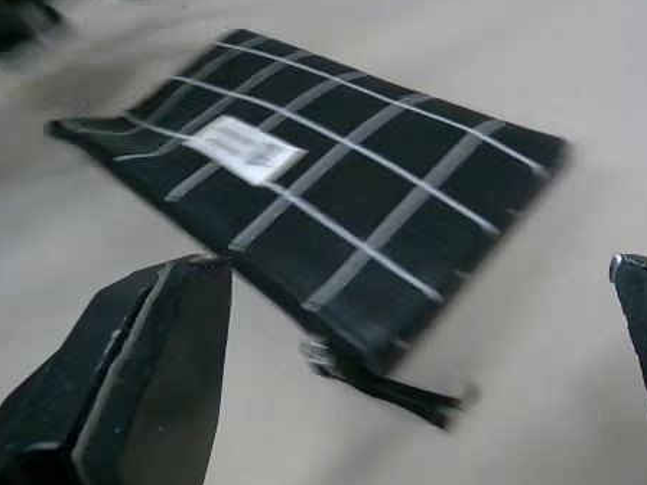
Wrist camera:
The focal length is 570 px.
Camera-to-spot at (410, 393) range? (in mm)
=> 179
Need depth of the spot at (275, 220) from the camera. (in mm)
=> 219
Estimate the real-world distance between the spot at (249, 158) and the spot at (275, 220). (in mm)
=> 40
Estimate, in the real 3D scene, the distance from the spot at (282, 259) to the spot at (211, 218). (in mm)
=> 39
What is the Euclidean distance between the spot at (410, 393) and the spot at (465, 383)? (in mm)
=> 17
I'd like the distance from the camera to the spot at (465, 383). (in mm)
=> 178
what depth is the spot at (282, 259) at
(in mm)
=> 206
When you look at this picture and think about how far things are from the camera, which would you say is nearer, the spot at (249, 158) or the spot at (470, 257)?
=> spot at (470, 257)
